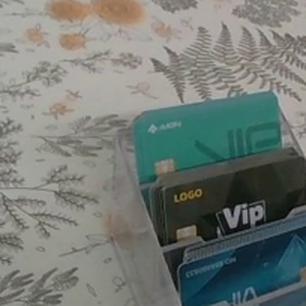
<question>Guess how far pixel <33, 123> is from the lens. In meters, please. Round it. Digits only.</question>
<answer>0.39</answer>
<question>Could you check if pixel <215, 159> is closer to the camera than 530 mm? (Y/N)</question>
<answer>Y.</answer>
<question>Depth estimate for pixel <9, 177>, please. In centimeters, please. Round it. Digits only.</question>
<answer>36</answer>
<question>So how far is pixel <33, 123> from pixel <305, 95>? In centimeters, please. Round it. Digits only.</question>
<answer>21</answer>
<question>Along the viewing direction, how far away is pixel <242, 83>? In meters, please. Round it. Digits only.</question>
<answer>0.45</answer>
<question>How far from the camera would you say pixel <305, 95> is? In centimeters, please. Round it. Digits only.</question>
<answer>46</answer>
